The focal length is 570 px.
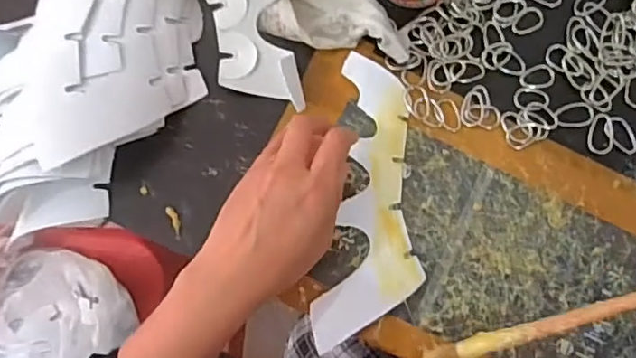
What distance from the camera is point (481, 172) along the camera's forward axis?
45.2 centimetres

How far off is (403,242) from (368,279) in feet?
0.129

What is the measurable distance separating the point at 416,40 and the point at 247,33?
0.137 m

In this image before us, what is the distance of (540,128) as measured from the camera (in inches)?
17.85

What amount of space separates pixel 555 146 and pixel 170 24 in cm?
32.1

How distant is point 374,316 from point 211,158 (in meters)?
0.179

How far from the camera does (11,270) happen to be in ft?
2.358

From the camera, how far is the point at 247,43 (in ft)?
1.570

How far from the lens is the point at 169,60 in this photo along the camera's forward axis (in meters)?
0.472

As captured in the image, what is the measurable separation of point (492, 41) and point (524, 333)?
0.818ft

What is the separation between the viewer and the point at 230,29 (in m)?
0.481

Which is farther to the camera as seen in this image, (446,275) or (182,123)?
(182,123)

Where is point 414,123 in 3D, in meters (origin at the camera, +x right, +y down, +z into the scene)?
(0.080, -0.045, 0.465)

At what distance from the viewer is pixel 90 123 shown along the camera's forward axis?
443 mm

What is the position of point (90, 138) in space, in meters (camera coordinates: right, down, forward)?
(-0.160, -0.028, 0.444)

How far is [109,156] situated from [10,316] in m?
0.262

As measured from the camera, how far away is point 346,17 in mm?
485

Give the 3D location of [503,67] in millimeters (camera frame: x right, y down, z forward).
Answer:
(157, -94, 471)

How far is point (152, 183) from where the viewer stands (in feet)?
1.562
